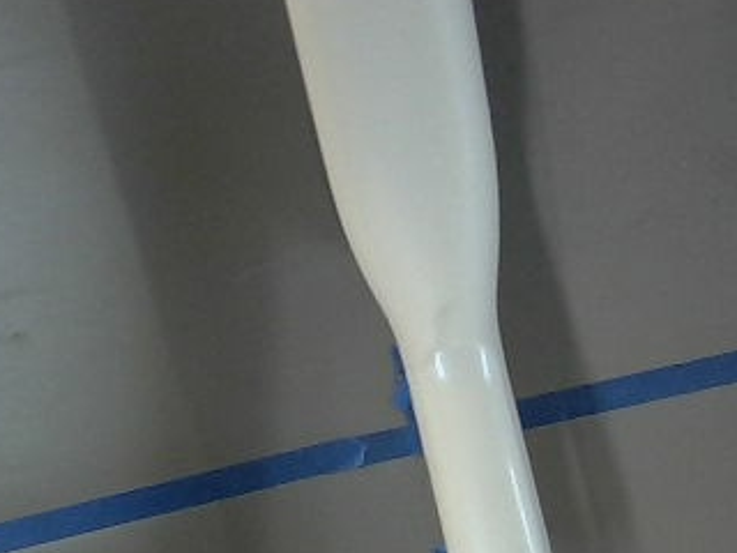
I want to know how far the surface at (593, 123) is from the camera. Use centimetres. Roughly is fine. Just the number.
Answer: 30
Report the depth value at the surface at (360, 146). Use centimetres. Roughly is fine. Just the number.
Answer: 25
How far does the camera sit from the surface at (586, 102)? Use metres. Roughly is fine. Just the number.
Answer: 0.30
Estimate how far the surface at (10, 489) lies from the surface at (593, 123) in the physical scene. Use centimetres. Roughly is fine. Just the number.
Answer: 20
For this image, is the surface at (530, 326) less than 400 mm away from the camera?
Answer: yep
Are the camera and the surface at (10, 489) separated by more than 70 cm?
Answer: nope
